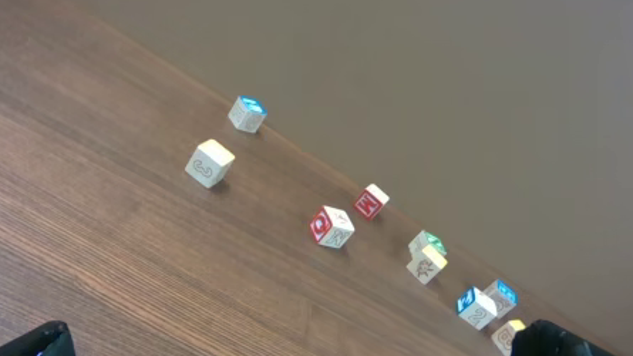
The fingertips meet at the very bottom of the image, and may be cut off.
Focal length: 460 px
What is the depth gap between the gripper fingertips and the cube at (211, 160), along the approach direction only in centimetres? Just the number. 31.7
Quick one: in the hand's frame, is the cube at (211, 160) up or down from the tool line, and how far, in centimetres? 9.6 down
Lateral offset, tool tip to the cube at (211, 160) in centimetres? 8.5 left
